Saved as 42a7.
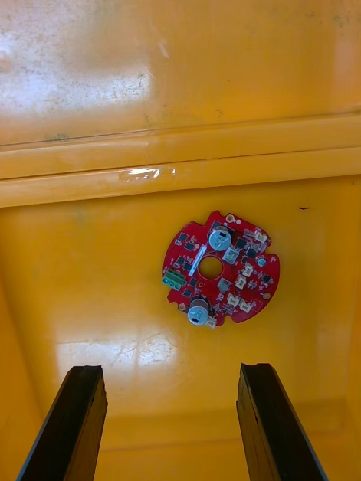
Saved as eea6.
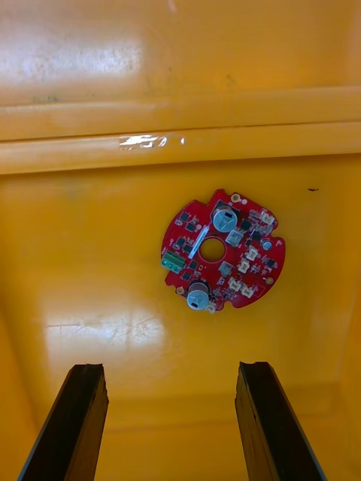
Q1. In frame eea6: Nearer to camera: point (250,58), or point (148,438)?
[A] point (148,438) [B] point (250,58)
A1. B

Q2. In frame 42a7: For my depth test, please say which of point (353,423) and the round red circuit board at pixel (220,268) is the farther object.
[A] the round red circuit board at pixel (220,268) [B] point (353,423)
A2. B

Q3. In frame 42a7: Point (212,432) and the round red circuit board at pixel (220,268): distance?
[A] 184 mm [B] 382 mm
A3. A

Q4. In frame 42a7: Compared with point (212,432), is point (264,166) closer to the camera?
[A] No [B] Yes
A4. B

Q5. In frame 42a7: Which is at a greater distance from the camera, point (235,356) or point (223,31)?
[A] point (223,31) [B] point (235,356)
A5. B

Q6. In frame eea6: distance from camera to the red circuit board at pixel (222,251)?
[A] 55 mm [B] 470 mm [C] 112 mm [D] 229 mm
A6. D

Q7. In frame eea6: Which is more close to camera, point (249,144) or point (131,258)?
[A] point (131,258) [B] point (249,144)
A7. B

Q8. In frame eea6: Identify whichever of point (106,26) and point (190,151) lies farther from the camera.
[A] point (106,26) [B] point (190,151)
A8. A

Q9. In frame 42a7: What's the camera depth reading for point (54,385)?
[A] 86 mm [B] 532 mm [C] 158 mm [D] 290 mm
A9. D

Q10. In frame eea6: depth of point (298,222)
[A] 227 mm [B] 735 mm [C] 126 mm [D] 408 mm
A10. A

